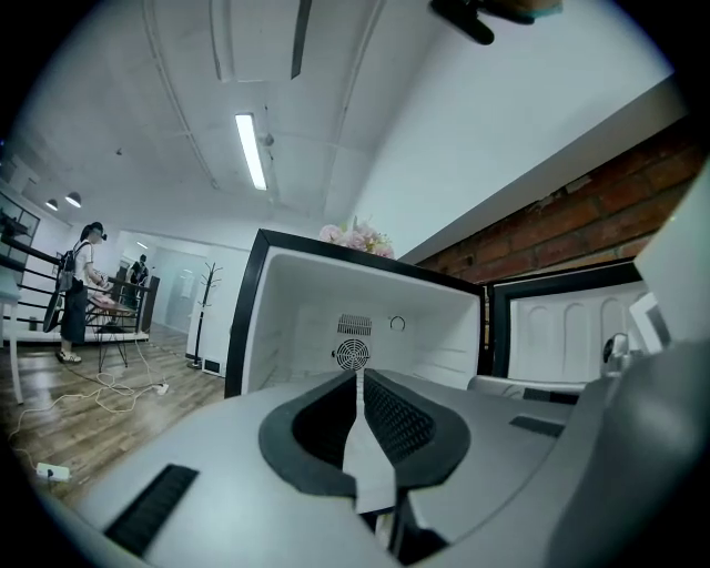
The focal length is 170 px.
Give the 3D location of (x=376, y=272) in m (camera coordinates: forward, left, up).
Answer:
(0.236, -0.027, 0.018)

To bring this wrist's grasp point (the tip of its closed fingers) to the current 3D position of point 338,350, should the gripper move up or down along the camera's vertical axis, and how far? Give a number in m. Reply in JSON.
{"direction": "down", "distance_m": 0.109}

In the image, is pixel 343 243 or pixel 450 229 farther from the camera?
pixel 450 229

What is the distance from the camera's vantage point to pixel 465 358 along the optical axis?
286 mm

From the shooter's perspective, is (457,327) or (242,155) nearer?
(457,327)

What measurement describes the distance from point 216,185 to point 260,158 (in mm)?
1825

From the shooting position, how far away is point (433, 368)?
0.364 meters

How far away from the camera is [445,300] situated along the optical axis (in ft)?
1.006

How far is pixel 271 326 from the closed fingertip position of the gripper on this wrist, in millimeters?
205

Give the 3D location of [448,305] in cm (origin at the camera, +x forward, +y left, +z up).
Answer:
(33.6, -19.7, -4.4)

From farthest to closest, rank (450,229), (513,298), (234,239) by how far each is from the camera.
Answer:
(234,239)
(450,229)
(513,298)

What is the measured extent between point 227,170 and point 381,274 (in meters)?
3.568

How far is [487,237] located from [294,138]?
233.9 cm

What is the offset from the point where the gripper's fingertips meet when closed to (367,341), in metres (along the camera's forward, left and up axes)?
(0.315, -0.019, -0.093)

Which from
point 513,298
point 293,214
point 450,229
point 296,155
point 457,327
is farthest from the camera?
point 293,214

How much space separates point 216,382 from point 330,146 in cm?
352.7

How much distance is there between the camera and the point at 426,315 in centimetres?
42.9

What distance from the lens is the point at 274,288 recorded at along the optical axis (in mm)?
234

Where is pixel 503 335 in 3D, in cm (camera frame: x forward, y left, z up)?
(22.5, -24.6, -8.6)

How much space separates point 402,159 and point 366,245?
0.893m

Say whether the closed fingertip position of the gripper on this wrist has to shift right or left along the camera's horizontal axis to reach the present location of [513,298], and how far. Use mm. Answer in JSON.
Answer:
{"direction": "right", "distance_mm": 258}

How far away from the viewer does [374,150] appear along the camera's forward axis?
63.97 inches

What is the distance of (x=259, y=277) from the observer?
0.625 feet

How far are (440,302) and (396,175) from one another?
2.921ft

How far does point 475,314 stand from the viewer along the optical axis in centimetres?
28.8

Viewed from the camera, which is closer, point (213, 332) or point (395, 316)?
point (395, 316)

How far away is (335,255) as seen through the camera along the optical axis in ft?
0.731
